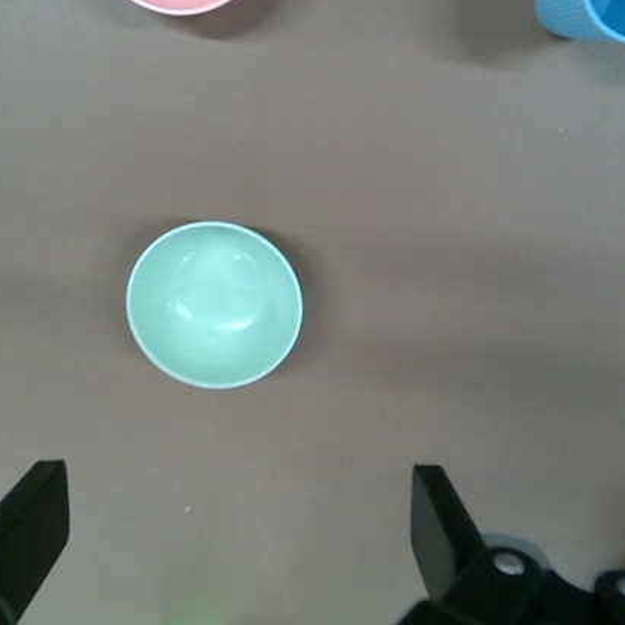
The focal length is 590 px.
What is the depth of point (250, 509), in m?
0.56
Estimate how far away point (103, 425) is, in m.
0.54
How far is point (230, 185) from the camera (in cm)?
47.9
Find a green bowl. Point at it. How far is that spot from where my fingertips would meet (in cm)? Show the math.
Where the fingertips would meet: pixel (245, 477), depth: about 16.4 cm
Green bowl: pixel (214, 303), depth: about 50.4 cm
Forward = object depth - fingertip depth = 50.4 - 16.4 = 34.0 cm
Right of the fingertips: about -4.9 cm
Down from the fingertips: about -2.6 cm
Total distance = sqrt(forward^2 + right^2 + down^2) = sqrt(34.0^2 + (-4.9)^2 + (-2.6)^2) = 34.4 cm
